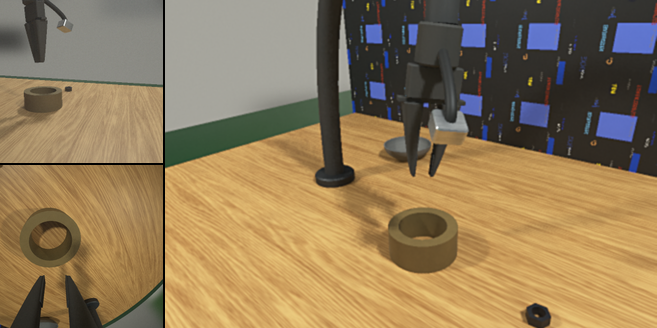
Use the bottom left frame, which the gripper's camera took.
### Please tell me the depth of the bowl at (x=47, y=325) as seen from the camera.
15.5 inches

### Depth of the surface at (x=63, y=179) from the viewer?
7.1 inches

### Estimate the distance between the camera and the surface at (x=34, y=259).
7.2 inches

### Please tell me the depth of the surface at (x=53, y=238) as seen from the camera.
9.0 inches

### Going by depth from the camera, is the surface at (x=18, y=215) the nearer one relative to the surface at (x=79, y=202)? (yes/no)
yes

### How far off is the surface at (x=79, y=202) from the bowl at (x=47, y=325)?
20.4 inches

